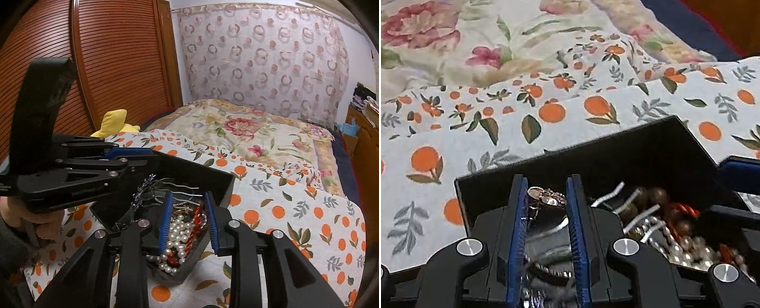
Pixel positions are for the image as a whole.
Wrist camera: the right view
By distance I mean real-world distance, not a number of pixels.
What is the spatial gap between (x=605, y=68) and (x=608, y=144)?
468 mm

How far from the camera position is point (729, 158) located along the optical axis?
14.2cm

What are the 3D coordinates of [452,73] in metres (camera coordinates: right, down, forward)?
(-0.271, -0.181, 0.690)

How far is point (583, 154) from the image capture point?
168 millimetres

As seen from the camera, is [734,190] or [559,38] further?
[559,38]

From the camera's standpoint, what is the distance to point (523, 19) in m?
0.88

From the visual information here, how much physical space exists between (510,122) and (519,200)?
147 mm

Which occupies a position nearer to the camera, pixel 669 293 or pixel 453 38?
pixel 669 293

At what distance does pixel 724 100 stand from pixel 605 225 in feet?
0.80

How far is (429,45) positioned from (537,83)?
1.137ft

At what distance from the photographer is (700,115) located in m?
0.27

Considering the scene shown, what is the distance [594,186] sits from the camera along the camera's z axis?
0.18 m

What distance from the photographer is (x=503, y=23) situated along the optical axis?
85.6 cm

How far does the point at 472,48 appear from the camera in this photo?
76.4cm

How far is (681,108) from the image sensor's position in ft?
0.89

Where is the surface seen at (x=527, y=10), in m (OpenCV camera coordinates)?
(-0.128, -0.432, 0.911)

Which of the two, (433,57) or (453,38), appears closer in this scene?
(433,57)
